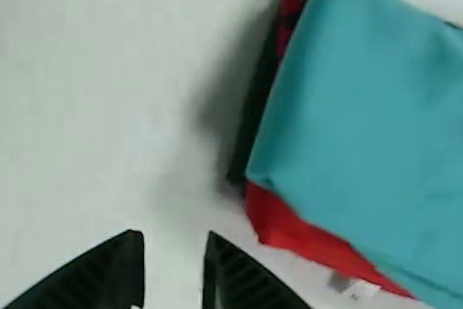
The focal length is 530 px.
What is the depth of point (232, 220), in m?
0.304
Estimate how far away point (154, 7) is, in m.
0.304
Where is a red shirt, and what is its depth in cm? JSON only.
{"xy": [302, 227], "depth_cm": 26.7}
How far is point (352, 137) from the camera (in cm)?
25.5
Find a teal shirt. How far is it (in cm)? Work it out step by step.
Pixel: (396, 139)
Edges: (362, 279), (458, 26)
Span in pixels = √((458 - 362)² + (279 - 26)²) = 271 px
Real span ≈ 14.2 cm
Depth = focal length · real span / span in pixels = 530 · 14.2 / 271 = 27.8 cm
